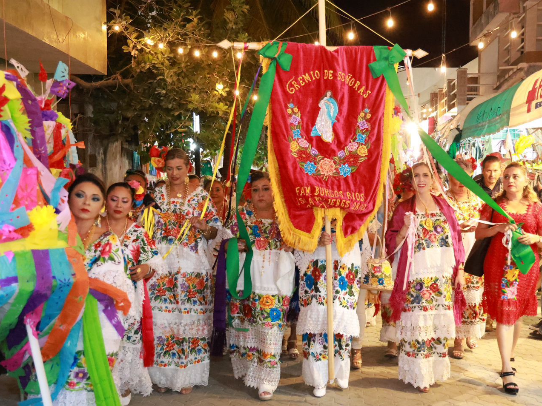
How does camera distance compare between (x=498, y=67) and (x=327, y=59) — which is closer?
(x=327, y=59)

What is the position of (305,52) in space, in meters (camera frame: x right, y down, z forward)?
(0.27, -1.17, 4.47)

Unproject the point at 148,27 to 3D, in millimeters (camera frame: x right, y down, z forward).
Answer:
(-1781, -2554, 8308)

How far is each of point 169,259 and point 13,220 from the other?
2220mm

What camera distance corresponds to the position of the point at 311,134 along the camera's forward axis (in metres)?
4.47

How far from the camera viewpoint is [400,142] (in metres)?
4.93

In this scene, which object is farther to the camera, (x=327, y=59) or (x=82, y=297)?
(x=327, y=59)

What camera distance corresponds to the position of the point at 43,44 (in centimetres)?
563

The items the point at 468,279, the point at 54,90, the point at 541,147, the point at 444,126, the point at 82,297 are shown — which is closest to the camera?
the point at 82,297

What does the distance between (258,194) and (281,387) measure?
62.7 inches

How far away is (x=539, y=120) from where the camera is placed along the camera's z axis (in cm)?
813

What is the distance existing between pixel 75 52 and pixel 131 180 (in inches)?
112

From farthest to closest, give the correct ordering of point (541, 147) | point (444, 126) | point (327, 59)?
point (444, 126)
point (541, 147)
point (327, 59)

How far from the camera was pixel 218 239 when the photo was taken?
15.9ft

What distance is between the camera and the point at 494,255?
4840 mm

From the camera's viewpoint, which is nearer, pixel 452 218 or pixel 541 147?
pixel 452 218

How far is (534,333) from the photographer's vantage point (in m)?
6.51

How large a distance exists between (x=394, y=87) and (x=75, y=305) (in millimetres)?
2872

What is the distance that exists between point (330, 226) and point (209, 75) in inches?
162

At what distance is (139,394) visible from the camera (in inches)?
179

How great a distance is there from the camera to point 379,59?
4.51 meters

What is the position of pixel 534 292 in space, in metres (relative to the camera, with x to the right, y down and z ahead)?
(2.16, 0.74, 4.76)

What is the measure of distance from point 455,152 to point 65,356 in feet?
42.0
